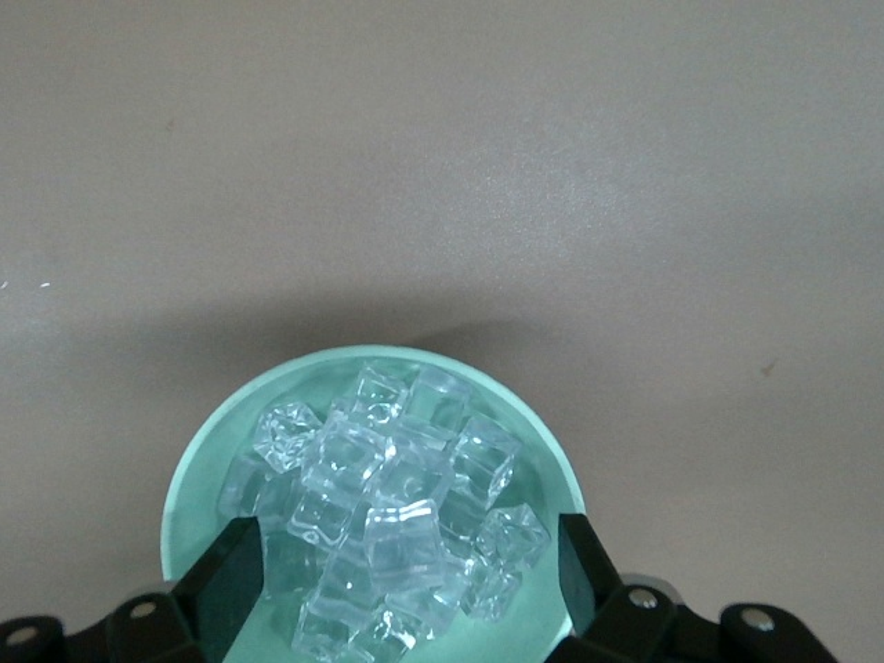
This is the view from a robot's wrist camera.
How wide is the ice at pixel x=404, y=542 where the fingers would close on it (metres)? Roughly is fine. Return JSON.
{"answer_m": 0.03}
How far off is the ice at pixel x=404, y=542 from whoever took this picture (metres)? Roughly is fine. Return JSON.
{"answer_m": 0.19}
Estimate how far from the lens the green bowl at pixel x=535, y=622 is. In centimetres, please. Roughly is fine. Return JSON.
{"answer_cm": 18}
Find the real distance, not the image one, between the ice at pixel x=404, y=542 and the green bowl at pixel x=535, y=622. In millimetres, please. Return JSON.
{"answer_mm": 53}
